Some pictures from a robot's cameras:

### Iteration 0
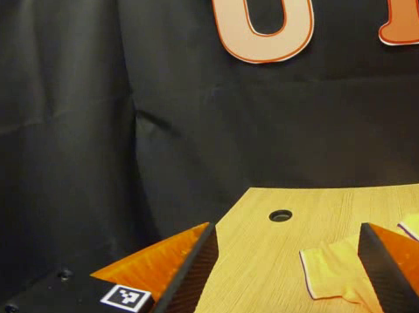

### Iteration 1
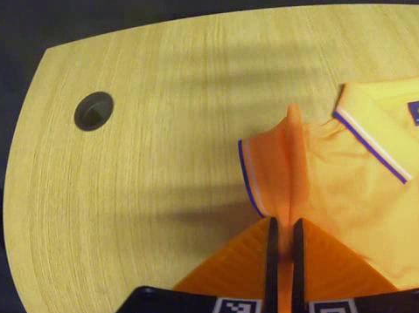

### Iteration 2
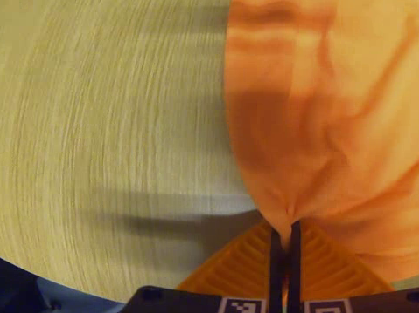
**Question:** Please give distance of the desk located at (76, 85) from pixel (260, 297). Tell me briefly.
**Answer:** Best guess: 0.185 m.

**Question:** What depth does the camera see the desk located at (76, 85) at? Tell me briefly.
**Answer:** Approximately 0.183 m.

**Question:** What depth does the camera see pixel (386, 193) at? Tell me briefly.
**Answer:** Somewhere near 0.141 m.

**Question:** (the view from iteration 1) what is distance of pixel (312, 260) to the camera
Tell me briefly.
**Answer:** Depth: 0.104 m.

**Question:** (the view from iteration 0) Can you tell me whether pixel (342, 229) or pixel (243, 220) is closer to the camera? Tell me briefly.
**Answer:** Going with pixel (342, 229).

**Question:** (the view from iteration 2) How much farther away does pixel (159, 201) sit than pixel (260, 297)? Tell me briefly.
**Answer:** 0.078 m, approximately.

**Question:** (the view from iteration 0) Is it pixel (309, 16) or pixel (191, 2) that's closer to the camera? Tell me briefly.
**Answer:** The closer one is pixel (309, 16).

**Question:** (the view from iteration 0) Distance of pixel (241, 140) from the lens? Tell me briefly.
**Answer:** That's 0.791 m.

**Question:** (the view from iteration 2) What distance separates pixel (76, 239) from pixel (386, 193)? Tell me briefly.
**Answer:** Looks like 0.203 m.

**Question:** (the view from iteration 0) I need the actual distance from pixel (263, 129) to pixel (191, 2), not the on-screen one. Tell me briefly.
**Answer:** Just about 0.464 m.

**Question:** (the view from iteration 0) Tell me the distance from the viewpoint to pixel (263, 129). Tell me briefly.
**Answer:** 0.740 m or so.

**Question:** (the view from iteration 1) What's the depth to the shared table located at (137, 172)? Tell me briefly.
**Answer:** Somewhere near 0.290 m.

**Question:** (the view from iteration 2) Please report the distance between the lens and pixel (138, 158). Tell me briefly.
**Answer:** About 0.170 m.

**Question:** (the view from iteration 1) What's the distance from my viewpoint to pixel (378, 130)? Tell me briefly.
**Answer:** I'd estimate 0.236 m.

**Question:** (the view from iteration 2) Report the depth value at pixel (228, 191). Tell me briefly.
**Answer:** Somewhere near 0.159 m.

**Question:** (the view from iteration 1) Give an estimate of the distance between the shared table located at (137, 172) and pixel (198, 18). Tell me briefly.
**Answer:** roughly 0.256 m

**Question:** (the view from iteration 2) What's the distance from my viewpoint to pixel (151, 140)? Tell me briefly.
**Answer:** That's 0.169 m.

